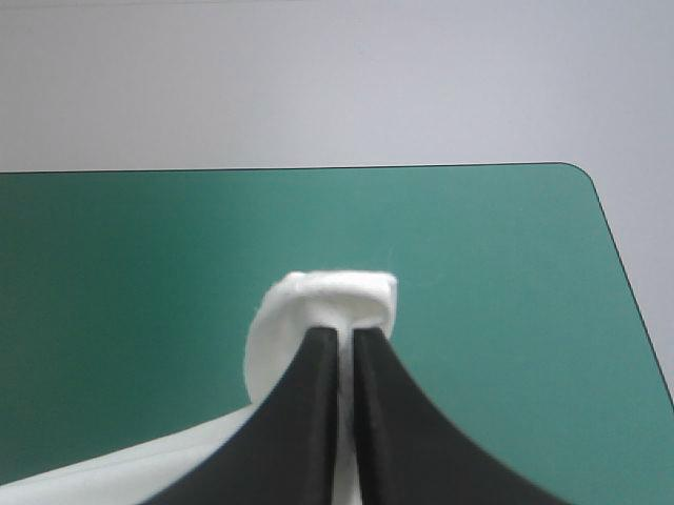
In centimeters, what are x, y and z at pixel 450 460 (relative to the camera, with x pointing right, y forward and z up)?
(1.5, 6.9, -3.1)

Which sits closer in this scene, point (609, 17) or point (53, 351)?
point (53, 351)

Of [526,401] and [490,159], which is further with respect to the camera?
[490,159]

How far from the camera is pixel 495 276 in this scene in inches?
20.81

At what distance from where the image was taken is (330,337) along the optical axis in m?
0.112

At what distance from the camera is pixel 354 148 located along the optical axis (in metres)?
0.630

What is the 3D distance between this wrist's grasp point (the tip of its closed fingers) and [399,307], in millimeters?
393

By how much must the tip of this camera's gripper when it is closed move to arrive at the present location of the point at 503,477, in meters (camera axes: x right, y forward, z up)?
(0.019, -0.057, 0.001)

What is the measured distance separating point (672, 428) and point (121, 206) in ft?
1.881

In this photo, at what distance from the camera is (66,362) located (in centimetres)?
47.4

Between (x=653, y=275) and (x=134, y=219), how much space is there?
1.792 feet

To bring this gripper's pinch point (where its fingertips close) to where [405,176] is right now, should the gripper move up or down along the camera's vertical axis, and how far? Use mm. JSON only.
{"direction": "up", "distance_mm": 93}

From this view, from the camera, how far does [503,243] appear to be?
0.553 metres

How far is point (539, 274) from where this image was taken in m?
0.530

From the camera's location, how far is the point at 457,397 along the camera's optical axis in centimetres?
45.5

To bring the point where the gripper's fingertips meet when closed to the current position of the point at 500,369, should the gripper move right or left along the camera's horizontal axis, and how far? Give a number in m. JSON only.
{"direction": "right", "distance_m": 0.146}

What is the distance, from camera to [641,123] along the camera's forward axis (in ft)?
2.162

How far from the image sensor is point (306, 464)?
0.068 m

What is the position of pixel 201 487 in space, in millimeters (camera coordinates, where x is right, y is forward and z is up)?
(-16, 63, -31)

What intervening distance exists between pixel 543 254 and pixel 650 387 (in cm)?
15.3

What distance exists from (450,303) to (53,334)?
377 millimetres

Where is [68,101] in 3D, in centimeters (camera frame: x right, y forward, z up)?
(-34.3, 67.4, 16.3)

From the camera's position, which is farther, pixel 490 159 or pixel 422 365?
pixel 490 159

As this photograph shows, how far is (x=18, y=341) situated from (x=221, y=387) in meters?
0.198

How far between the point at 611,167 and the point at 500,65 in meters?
0.207
